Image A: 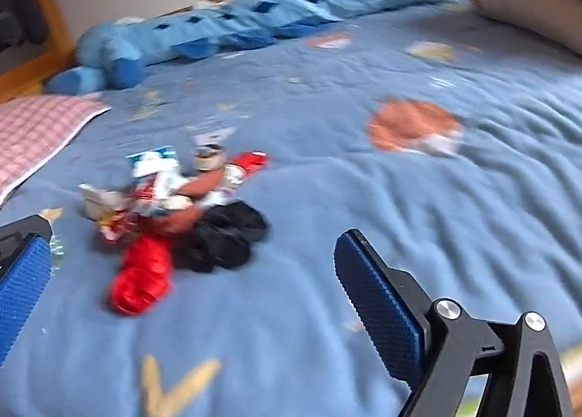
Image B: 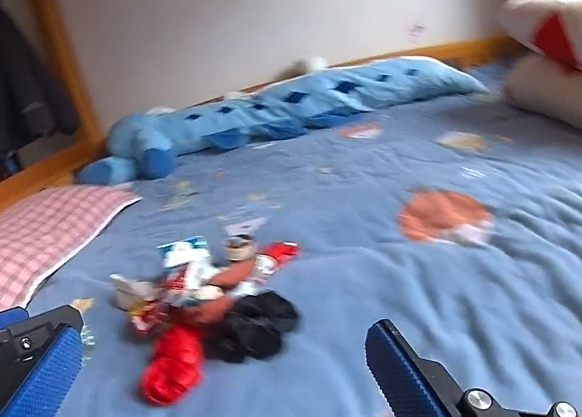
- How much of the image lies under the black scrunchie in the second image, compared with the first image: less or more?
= less
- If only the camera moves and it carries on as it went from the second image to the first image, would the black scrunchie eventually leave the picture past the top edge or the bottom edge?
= the top edge
